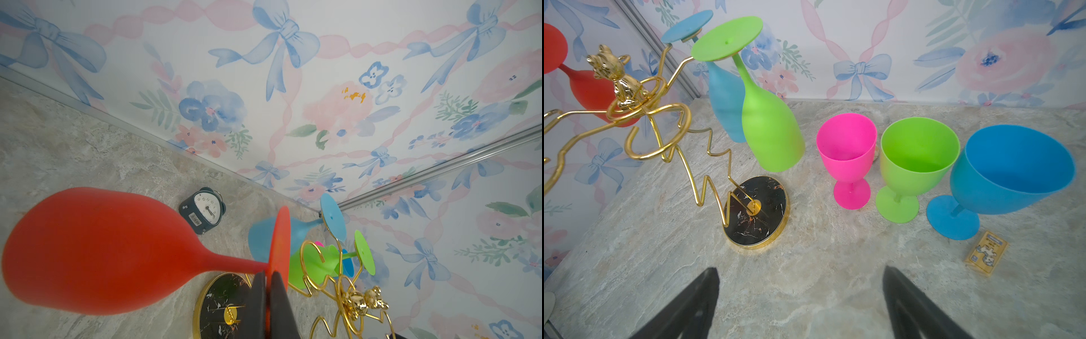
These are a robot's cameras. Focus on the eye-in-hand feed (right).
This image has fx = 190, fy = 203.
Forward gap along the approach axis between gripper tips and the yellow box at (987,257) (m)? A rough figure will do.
0.13 m
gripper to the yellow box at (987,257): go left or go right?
Right
